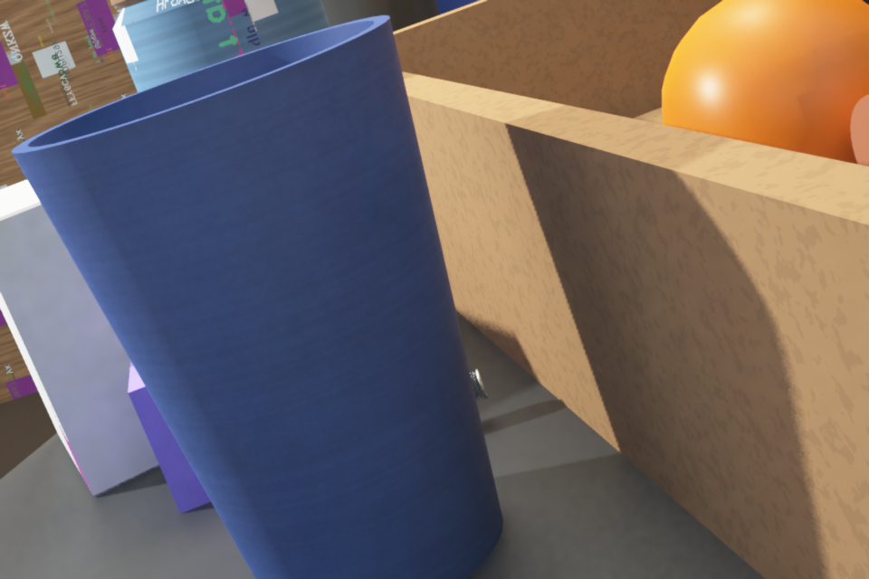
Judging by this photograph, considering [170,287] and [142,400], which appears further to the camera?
[142,400]

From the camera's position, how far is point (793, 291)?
15.8 centimetres

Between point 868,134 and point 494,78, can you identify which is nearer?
point 868,134

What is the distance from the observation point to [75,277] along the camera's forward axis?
339mm

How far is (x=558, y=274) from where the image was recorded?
264mm

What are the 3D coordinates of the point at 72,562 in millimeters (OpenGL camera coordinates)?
(-90, -68, -313)

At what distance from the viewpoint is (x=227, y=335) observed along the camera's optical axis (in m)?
0.215

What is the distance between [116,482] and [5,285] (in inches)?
2.50

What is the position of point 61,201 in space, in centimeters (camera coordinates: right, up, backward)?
(-6.4, 1.5, -21.5)

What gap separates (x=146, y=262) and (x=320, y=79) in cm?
4.3

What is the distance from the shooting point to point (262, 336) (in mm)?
214

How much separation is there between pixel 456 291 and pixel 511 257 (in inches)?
3.57

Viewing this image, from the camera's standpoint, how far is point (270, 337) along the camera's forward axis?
0.215 m

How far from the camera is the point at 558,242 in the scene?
25.4cm

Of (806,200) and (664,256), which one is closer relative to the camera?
(806,200)

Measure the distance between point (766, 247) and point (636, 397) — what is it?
8.7 cm

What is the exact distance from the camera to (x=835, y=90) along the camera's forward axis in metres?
0.311

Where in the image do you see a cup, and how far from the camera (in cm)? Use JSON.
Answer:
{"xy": [287, 302], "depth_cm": 21.3}
